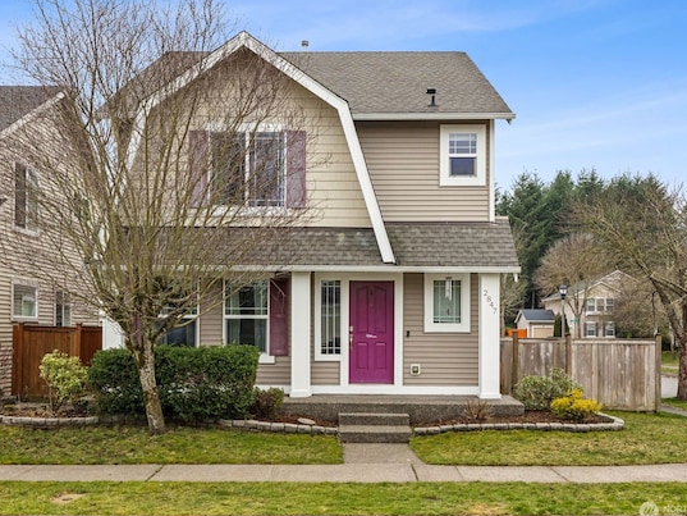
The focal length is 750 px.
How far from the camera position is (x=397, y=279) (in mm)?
15030

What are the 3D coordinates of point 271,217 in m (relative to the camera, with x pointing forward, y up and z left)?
(12.34, 0.68, 1.18)

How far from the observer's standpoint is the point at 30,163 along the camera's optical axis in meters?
11.2

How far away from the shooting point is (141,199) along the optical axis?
1127 cm

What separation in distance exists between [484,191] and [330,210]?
3.28 m

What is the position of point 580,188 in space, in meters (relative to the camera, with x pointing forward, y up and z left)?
(65.43, 5.99, -20.52)

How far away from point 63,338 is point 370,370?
22.7 ft

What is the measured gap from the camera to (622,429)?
13.2 m

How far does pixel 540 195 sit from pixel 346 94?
162 ft

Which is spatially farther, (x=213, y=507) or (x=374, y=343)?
(x=374, y=343)

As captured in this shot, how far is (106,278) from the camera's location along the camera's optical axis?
37.2 feet

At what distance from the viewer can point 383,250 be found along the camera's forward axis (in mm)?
14141

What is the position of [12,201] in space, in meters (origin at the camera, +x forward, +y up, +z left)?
(16.16, 1.23, 7.23)

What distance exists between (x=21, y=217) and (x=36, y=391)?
402 cm

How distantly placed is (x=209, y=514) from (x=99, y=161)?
577cm

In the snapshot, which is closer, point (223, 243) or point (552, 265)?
point (223, 243)

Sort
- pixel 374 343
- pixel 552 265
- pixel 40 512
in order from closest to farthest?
1. pixel 40 512
2. pixel 374 343
3. pixel 552 265

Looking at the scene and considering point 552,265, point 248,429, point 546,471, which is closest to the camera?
point 546,471

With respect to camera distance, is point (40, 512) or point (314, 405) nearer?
point (40, 512)

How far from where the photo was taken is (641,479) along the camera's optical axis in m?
9.71

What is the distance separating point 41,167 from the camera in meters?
11.1

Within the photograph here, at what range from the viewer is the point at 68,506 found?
7982 mm

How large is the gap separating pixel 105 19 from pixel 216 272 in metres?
4.13
